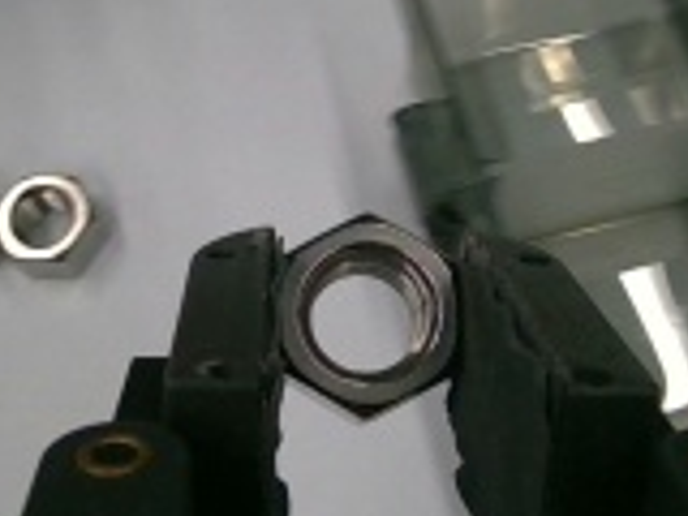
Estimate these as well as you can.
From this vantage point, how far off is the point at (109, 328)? 8.0 inches.
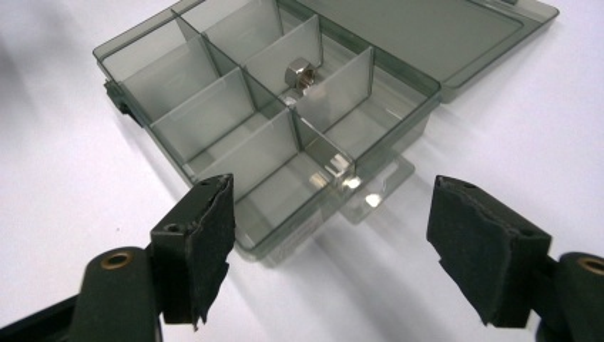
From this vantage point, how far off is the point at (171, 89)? 8.7 inches.
